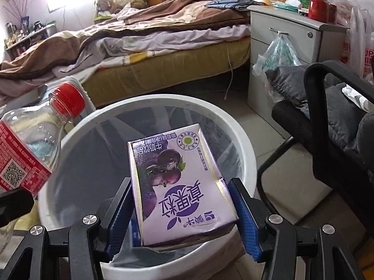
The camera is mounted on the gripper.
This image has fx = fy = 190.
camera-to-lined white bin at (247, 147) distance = 7 inches
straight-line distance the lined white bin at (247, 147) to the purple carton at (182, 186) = 4 inches
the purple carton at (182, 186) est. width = 2 inches
